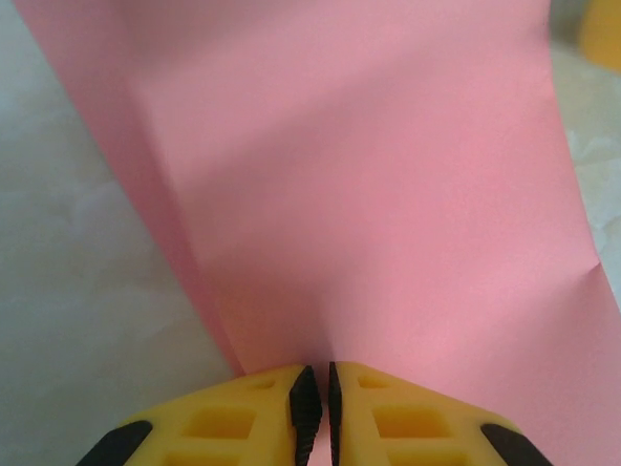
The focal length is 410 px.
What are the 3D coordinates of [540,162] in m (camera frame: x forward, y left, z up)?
(0.097, -0.055, 0.017)

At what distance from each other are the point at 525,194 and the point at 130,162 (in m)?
0.086

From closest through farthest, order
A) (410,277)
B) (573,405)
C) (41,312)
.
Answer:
(41,312) → (410,277) → (573,405)

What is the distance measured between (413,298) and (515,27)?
0.205 feet

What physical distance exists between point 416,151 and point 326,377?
5.1 centimetres

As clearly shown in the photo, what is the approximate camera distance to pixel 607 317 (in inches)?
4.55

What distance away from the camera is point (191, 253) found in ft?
0.241

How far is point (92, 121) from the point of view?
0.064 m

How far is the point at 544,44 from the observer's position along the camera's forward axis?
9.2 cm

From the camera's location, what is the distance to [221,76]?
68mm

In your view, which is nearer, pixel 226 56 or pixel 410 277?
pixel 226 56

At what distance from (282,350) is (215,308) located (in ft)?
0.055

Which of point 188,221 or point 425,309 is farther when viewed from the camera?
point 425,309

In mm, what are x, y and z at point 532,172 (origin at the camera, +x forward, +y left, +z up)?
(97, -52, 14)

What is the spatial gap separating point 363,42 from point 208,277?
52 millimetres

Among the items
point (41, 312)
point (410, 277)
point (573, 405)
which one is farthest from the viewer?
point (573, 405)

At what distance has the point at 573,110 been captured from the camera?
9.9cm

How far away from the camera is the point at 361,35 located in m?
0.075

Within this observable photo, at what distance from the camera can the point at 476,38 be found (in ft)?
0.276

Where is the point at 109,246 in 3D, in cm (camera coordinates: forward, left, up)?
(6.9, 3.4, -0.2)

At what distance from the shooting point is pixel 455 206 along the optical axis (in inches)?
3.57

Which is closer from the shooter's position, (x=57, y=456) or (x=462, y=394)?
(x=57, y=456)

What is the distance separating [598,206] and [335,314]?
0.263ft
